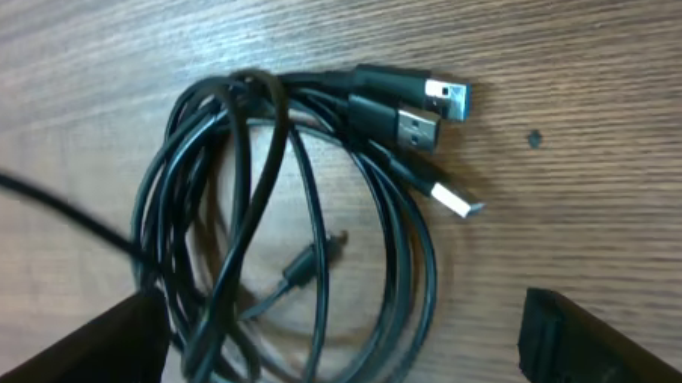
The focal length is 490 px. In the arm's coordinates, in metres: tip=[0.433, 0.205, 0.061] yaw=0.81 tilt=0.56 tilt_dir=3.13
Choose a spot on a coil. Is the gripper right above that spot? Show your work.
Coil: pixel (297, 225)
Spot straight below the gripper: (434, 238)
Offset right in the image ≈ -0.053 m
Offset up in the image ≈ -0.002 m
Image right, in the arm's axes = (cos(yaw), sin(yaw)) = (cos(0.81), sin(0.81)) = (0.689, 0.724)
Image up, in the arm's axes = (-sin(yaw), cos(yaw)) = (-0.724, 0.689)
Move = offset right × image right + offset up × image up = -0.053 × (0.689, 0.724) + (-0.002) × (-0.724, 0.689) = (-0.035, -0.040) m
Target = tip + move = (0.433, 0.205) + (-0.035, -0.040) = (0.398, 0.165) m
Distance to move = √((-0.035)² + (-0.040)²) = 0.053 m
Lined up (within 0.02 m)? 0.053 ≥ 0.02, so no
